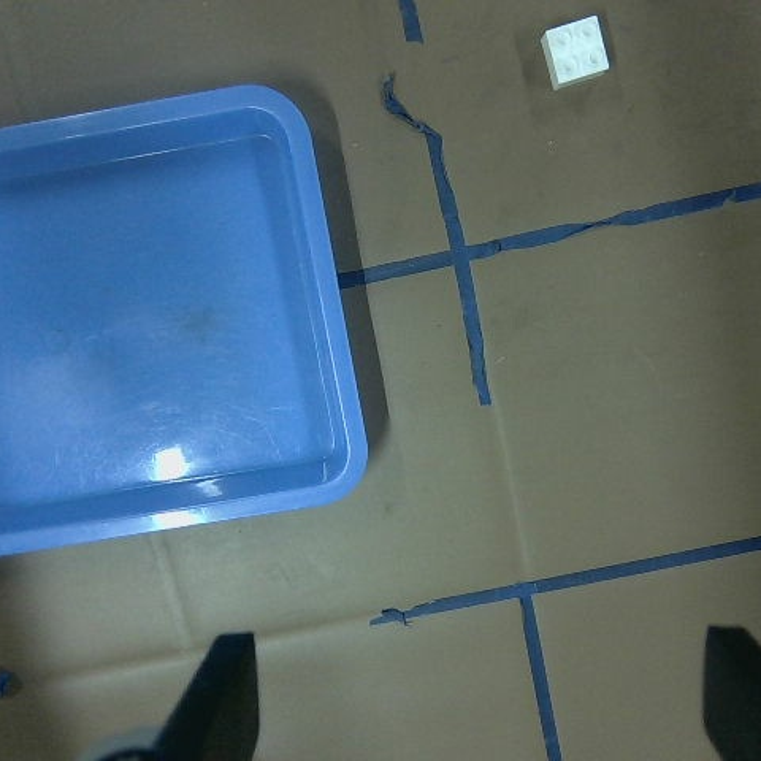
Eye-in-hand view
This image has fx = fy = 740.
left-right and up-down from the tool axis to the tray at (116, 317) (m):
left: 0.22, up: 0.06
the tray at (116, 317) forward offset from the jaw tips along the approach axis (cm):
34
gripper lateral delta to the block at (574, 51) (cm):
right: 8
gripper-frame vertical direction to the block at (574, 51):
up
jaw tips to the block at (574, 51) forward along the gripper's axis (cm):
31
